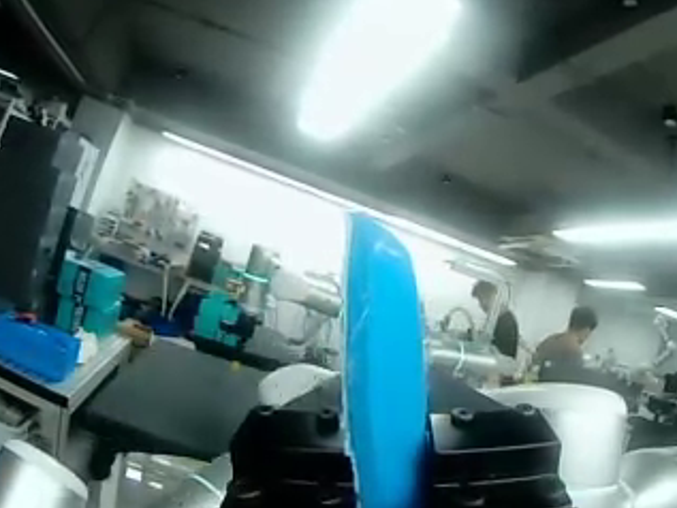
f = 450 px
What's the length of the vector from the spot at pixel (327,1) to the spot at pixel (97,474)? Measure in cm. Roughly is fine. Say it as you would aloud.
Two hundred sixty-eight centimetres

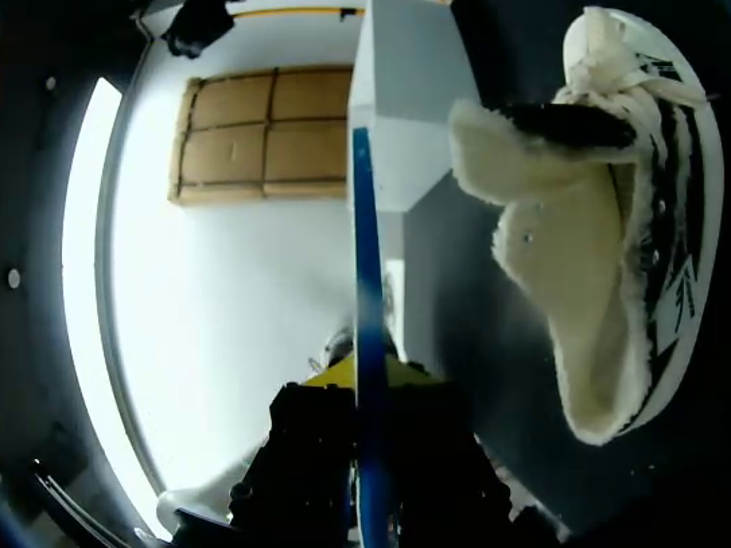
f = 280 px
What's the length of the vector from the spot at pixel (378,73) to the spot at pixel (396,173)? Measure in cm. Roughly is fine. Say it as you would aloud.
Eighteen centimetres

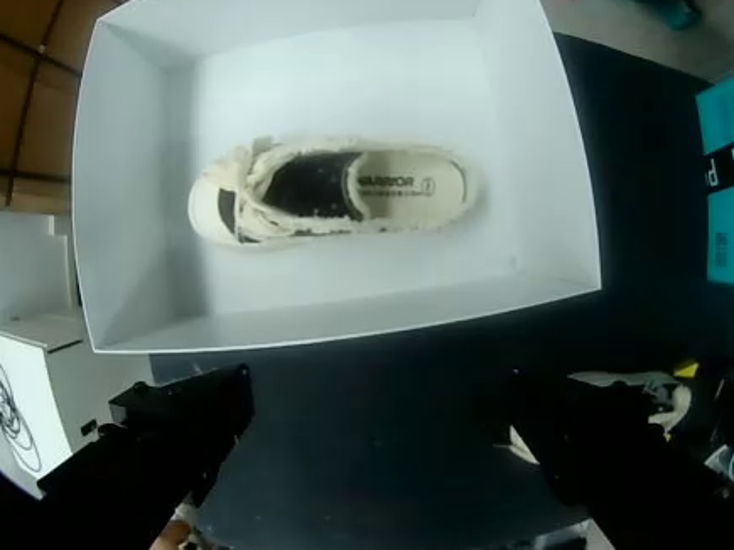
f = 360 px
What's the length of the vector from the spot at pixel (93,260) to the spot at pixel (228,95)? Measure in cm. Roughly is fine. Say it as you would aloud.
Twenty-two centimetres

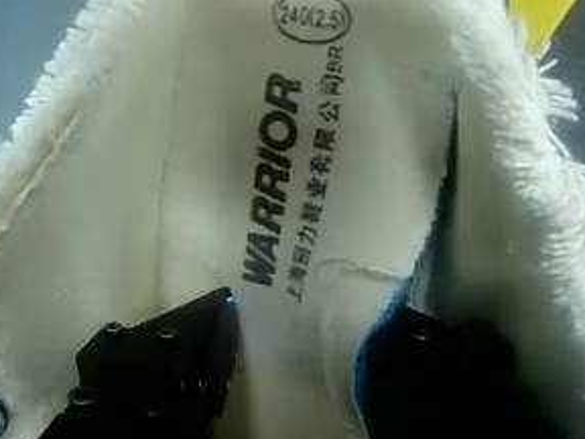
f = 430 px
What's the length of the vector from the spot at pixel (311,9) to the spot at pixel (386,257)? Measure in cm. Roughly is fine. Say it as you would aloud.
Five centimetres

